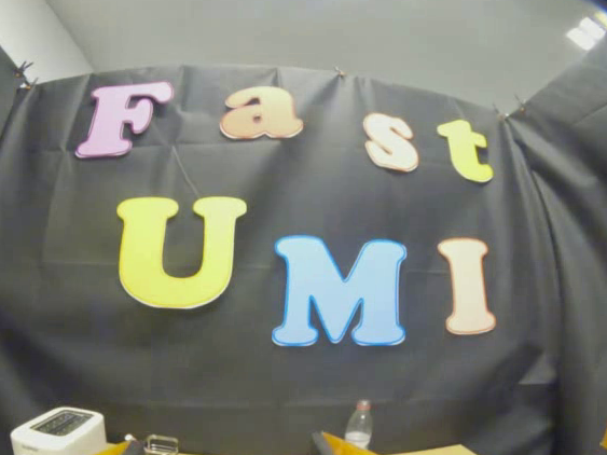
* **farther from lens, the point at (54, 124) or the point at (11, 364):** the point at (54, 124)
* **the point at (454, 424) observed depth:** 83.7 centimeters
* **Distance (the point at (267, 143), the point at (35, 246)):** 78.8 centimeters
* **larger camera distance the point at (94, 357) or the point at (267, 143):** the point at (267, 143)
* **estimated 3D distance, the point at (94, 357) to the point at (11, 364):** 28.7 centimeters
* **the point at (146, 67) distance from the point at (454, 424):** 178.1 centimeters
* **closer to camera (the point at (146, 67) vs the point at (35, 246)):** the point at (35, 246)
